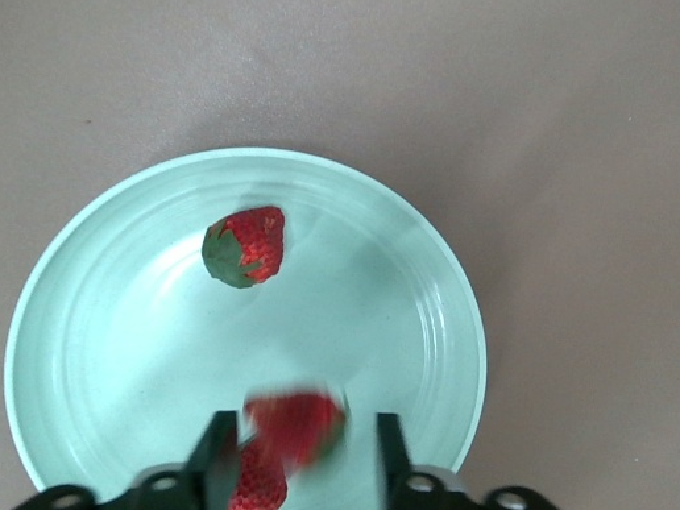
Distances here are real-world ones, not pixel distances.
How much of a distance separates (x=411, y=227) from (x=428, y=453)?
108mm

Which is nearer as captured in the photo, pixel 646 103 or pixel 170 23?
pixel 170 23

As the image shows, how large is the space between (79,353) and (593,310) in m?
0.24

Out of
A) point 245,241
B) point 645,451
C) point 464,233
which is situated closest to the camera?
point 245,241

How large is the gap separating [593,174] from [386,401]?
14.4 cm

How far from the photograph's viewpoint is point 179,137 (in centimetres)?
21.6

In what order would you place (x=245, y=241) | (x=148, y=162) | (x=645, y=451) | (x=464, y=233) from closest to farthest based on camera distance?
(x=245, y=241)
(x=148, y=162)
(x=464, y=233)
(x=645, y=451)

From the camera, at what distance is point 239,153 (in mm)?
198

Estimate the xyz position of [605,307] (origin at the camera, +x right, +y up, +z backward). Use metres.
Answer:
(0.131, -0.026, -0.253)

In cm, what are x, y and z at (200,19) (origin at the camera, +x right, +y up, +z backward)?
(-5.8, 9.7, -20.8)

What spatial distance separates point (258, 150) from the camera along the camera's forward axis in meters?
0.20

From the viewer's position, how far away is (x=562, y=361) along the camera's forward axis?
255 mm

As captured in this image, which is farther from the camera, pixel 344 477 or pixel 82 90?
pixel 344 477

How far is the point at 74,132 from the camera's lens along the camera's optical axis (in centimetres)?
21.0

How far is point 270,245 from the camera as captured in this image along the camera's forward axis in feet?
0.66

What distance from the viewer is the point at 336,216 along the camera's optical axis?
0.22 metres

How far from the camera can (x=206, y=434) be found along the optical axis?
14.4cm

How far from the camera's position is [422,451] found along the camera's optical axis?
240mm

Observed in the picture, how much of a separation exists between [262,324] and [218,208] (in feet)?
0.18

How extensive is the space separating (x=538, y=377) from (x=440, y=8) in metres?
0.18

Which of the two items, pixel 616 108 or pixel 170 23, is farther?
pixel 616 108

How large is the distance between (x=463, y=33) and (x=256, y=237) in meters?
0.13

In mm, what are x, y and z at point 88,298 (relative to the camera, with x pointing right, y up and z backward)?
(-105, -18, -212)
